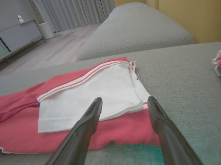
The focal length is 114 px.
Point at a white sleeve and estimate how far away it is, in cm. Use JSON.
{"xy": [86, 94], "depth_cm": 17.8}
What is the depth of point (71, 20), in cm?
312.6
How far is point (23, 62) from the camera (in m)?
1.71
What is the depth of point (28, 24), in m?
2.07
